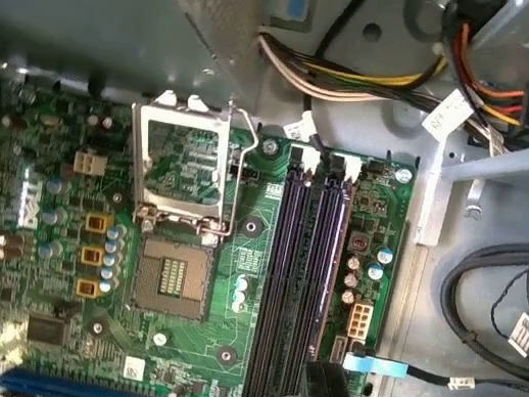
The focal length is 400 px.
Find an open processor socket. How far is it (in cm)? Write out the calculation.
Position in the image: (178, 270)
Endpoints: (137, 270), (209, 285)
Size in pixels = √((209 - 137)² + (285 - 270)²) = 74 px
Physical size ≈ 4.0 cm
Distance from the camera = focal length · physical size / size in pixels = 400 · 4.0 / 74 = 21.6 cm
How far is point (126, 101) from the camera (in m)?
0.216
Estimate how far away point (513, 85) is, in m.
0.193
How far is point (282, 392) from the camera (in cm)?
22.4
